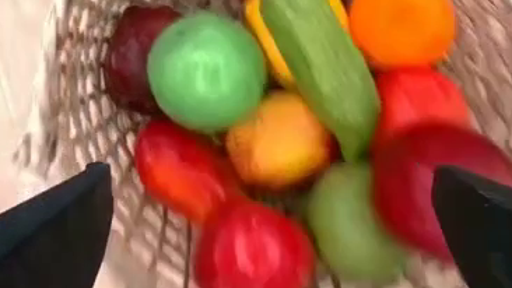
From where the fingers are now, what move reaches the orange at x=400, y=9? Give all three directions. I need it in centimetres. 10.1 centimeters right, 0.7 centimeters up and 21.7 centimeters forward.
